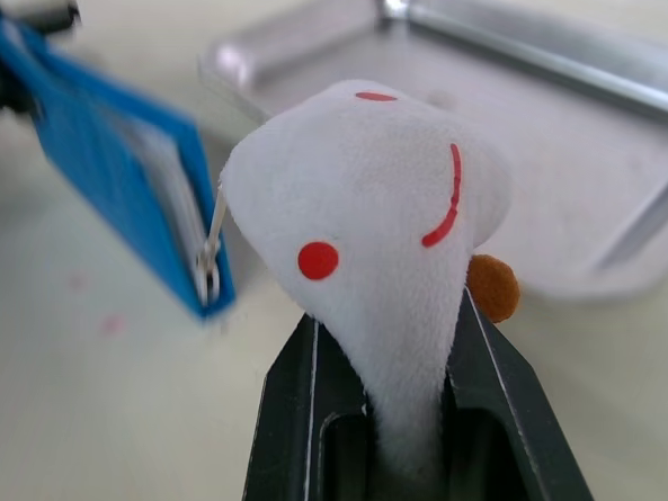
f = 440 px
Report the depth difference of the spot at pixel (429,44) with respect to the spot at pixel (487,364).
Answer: Roughly 290 mm.
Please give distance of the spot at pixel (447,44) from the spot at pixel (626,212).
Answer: That's roughly 207 mm.
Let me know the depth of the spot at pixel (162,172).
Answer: 157 mm.
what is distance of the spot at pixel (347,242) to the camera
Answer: About 69 mm from the camera.
